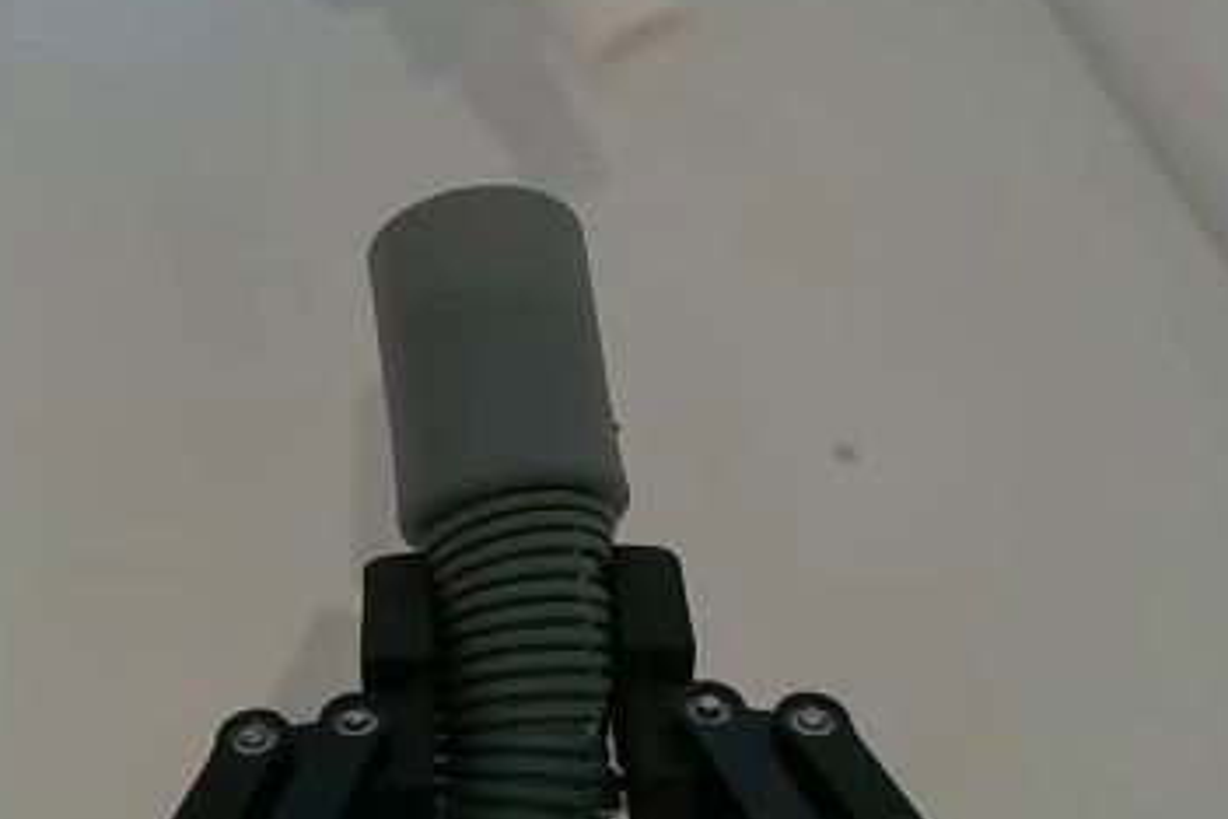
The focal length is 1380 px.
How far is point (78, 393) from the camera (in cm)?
27.7
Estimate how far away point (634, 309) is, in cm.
30.7
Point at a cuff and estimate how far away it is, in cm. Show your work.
Location: (488, 344)
Endpoints: (384, 376), (598, 340)
Apparent size = √((598 - 384)² + (376 - 340)²) = 217 px
True size ≈ 2.7 cm
Distance = focal length · true size / apparent size = 1380 · 2.7 / 217 = 17.2 cm
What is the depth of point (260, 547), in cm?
26.6
